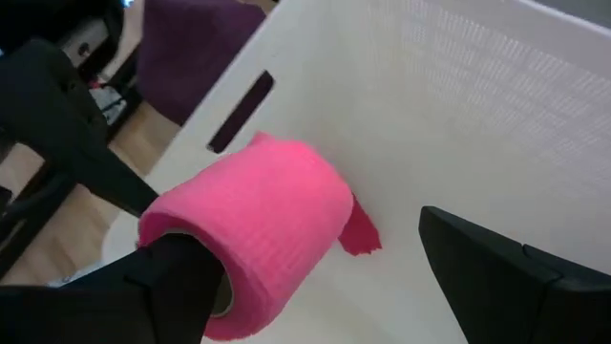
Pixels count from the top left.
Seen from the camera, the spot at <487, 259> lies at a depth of 7.4 cm.
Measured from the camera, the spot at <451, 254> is 8.9 cm away.
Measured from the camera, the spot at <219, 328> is 9.5 cm away.
